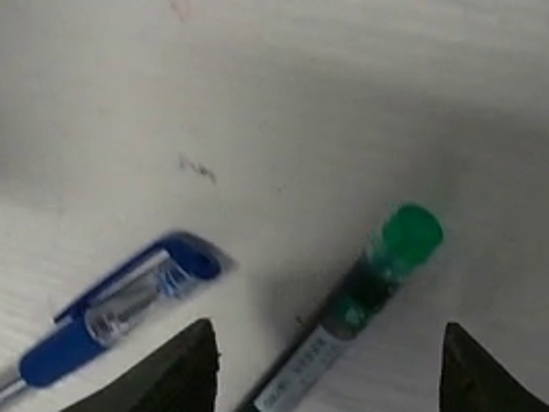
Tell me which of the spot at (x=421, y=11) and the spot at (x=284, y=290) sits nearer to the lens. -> the spot at (x=421, y=11)
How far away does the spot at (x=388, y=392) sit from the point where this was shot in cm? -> 16.4 centimeters
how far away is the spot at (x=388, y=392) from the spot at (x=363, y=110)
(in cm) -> 6.3 centimeters
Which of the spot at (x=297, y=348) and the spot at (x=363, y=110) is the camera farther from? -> the spot at (x=297, y=348)
